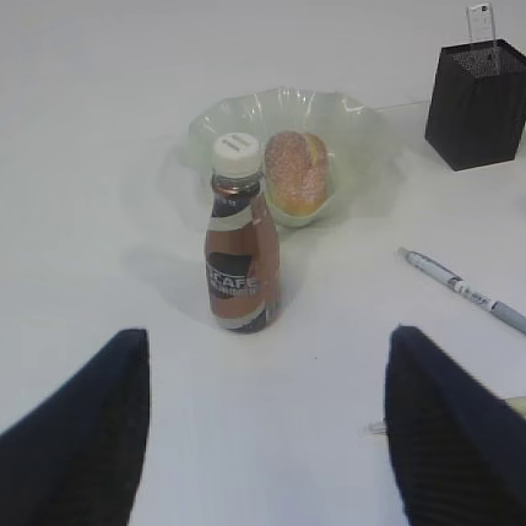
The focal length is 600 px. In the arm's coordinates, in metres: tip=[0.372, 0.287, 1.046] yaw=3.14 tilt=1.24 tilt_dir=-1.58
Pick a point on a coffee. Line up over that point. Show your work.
Coffee: pixel (240, 255)
Spot straight below the gripper: below the image
Error right in the image ≈ -0.014 m
Error up in the image ≈ 0.236 m
Image right, in the arm's axes = (cos(yaw), sin(yaw)) = (cos(3.14), sin(3.14)) = (-1.000, 0.002)
Image up, in the arm's axes = (-sin(yaw), cos(yaw)) = (-0.002, -1.000)
Move = error right × image right + error up × image up = -0.014 × (-1.000, 0.002) + 0.236 × (-0.002, -1.000) = (0.014, -0.236) m
New position = tip + move = (0.372, 0.287) + (0.014, -0.236) = (0.386, 0.051) m
Length of the move = √(0.014² + (-0.236)²) = 0.236 m
Lined up before the move (within 0.02 m)? 0.236 ≥ 0.02, so no
